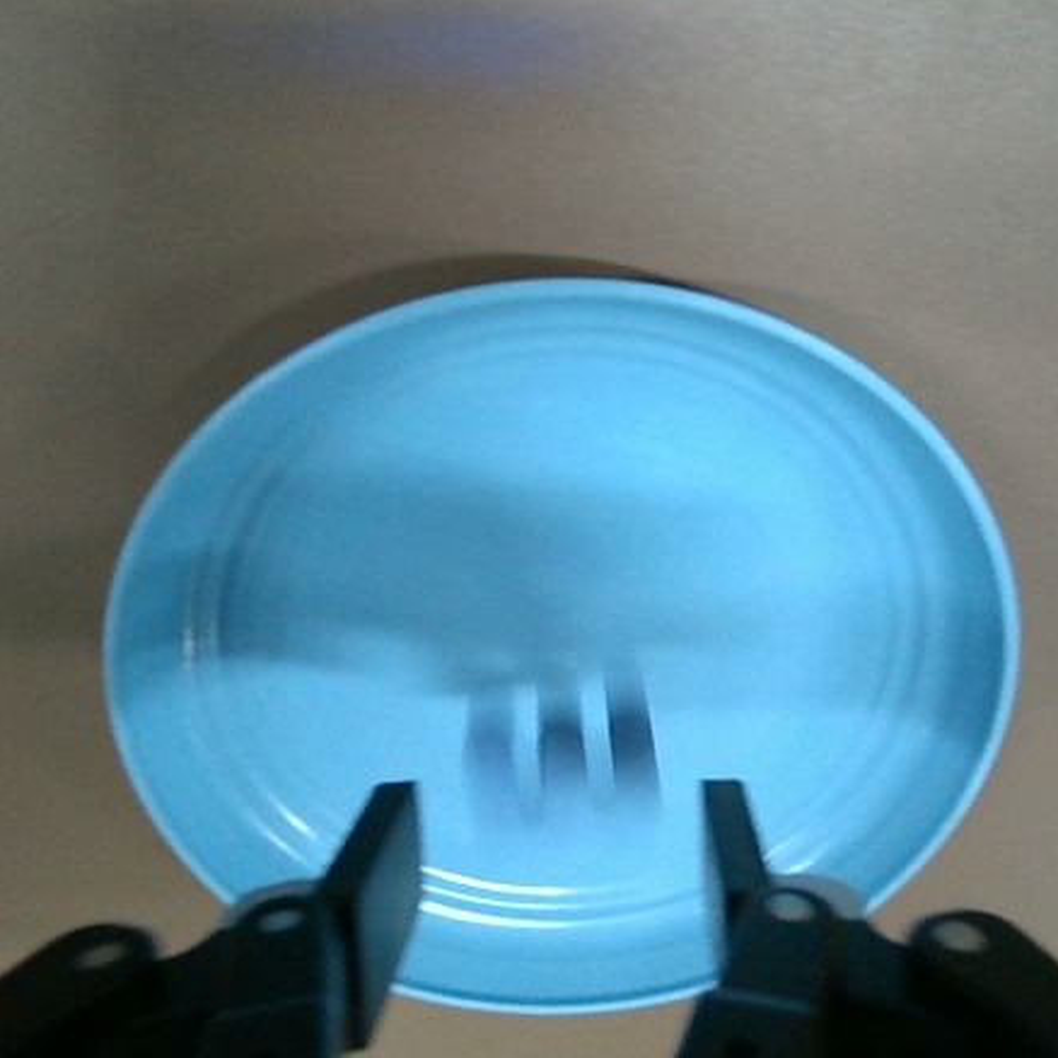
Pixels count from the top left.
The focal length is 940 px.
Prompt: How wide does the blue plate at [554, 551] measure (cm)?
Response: The blue plate at [554, 551]: about 19.1cm.

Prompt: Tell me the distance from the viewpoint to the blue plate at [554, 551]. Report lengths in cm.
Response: Roughly 20.7cm.

